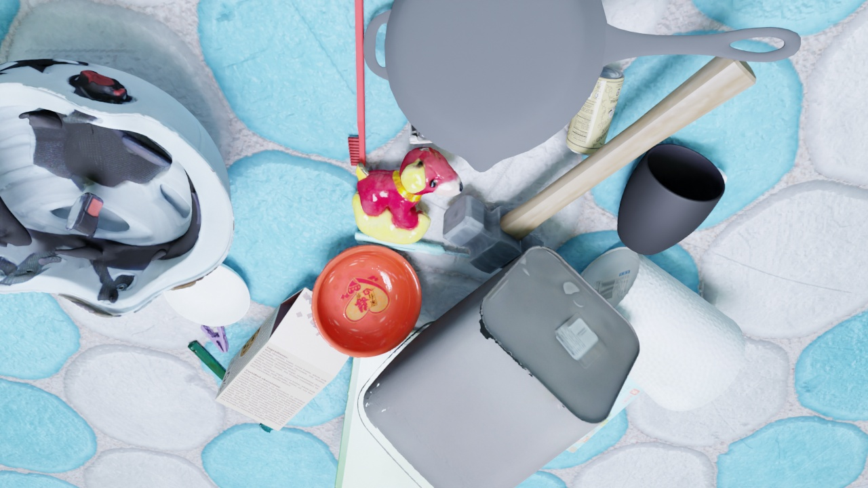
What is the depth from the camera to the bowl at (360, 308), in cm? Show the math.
Edges: (366, 245), (366, 357)
True size across the view ≈ 13.1 cm
Size in pixels = 357 - 245 = 112 px
Focal length ≈ 620 px
Distance from the camera = focal length × true size / size in pixels = 620 × 13.1 / 112 = 72.5 cm
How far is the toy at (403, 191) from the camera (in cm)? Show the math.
Edges: (356, 189), (462, 189)
True size across the view ≈ 11.2 cm
Size in pixels = 462 - 356 = 106 px
Distance from the camera = focal length × true size / size in pixels = 620 × 11.2 / 106 = 65.5 cm
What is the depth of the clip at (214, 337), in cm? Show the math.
Edges: (202, 325), (225, 352)
True size across the view ≈ 4.8 cm
Size in pixels = √((225 - 202)² + (352 - 325)²) = 35 px
Distance from the camera = focal length × true size / size in pixels = 620 × 4.8 / 35 = 85.0 cm
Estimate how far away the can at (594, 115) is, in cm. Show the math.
Edges: (608, 65), (580, 153)
True size across the view ≈ 9.0 cm
Size in pixels = √((608 - 580)² + (153 - 65)²) = 92 px
Distance from the camera = focal length × true size / size in pixels = 620 × 9.0 / 92 = 60.7 cm
